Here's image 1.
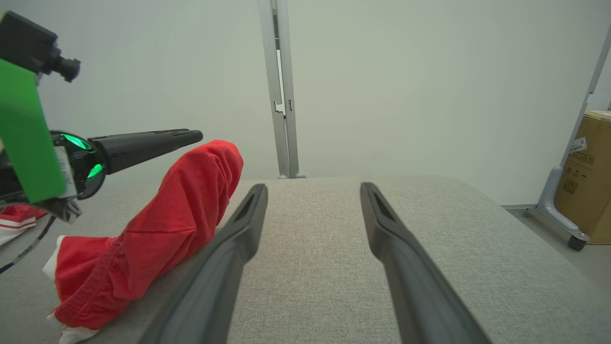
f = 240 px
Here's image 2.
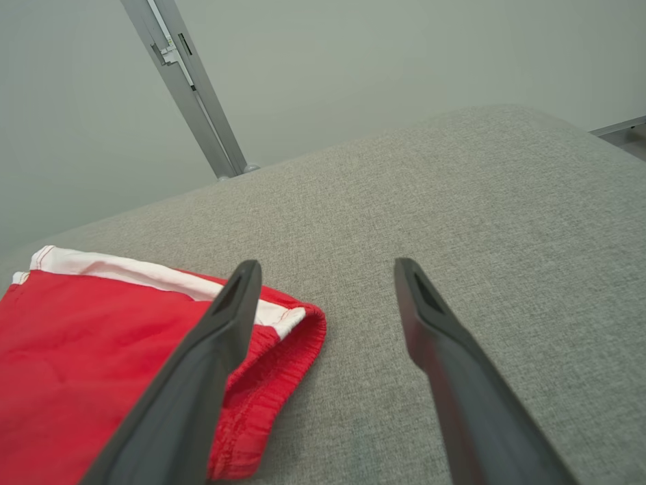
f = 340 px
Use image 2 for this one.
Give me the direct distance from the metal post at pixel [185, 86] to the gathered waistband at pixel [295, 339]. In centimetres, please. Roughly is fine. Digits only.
55
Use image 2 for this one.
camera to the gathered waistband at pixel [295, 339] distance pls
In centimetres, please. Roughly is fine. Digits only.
19
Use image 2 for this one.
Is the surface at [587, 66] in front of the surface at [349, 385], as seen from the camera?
Nope.
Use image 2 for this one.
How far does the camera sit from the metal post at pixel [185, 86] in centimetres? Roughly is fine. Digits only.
57
